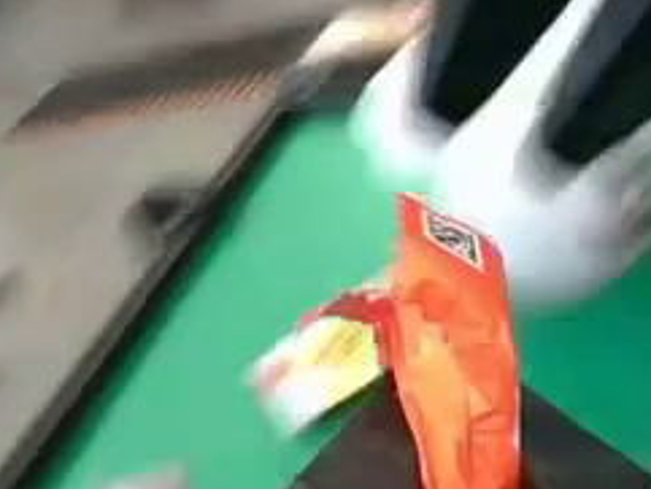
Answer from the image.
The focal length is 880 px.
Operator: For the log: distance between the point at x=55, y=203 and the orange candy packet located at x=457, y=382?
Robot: Roughly 315.9 centimeters.
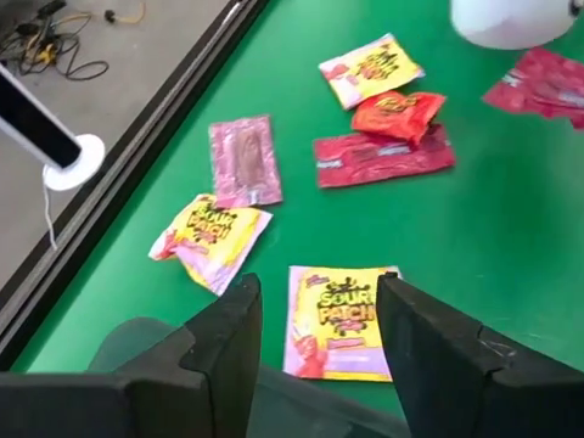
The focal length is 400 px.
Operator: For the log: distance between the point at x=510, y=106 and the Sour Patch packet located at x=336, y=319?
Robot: Roughly 19.6 centimeters.
